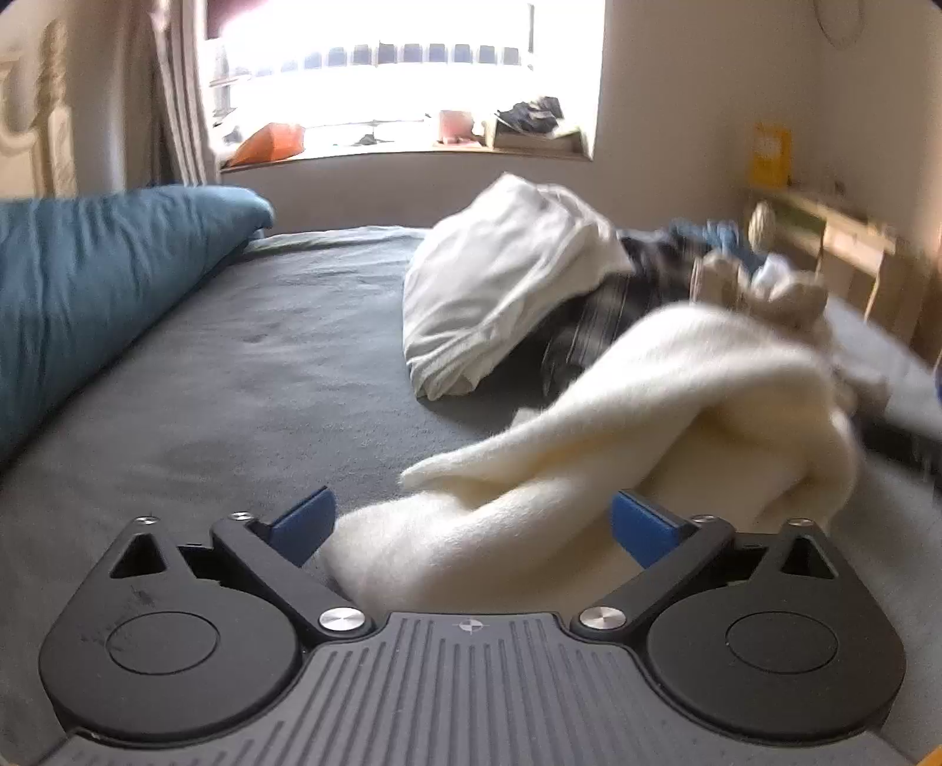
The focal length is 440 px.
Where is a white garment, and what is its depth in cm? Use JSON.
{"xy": [501, 289], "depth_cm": 41.1}
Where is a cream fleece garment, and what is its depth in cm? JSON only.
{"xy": [677, 413], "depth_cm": 18.0}
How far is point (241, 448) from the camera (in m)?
0.352
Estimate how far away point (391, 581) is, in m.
0.194
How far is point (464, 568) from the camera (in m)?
0.183
